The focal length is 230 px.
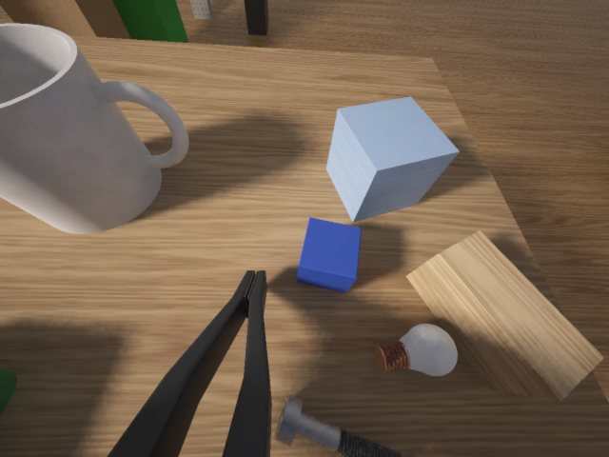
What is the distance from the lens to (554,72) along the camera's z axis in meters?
1.826

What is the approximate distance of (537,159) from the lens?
1.329 meters

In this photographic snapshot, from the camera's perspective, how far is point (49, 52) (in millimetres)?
140

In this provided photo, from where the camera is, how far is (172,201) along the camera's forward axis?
186mm

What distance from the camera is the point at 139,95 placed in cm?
13.1

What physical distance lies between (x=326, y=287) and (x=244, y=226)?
77 millimetres

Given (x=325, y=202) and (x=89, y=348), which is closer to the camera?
(x=89, y=348)

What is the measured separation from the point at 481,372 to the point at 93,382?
0.217m

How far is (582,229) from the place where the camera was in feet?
3.634

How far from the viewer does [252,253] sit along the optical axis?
16.8 centimetres

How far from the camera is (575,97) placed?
1.669 m

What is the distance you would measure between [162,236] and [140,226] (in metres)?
0.020

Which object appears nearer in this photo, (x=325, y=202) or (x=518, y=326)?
(x=518, y=326)

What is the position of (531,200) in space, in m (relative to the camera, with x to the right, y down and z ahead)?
(1.145, -0.142, 1.179)

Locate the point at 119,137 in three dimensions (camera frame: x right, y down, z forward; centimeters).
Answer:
(-11.5, -5.7, 14.5)

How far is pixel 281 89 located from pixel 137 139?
0.167 m
